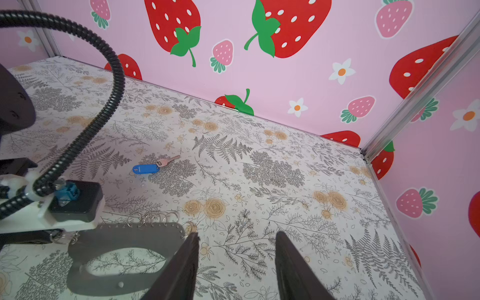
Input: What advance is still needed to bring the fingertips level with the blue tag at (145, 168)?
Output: About 22.5 centimetres.
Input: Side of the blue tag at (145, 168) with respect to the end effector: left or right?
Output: Left.
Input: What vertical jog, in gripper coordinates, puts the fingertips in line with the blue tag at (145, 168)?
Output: 10.6 centimetres down.
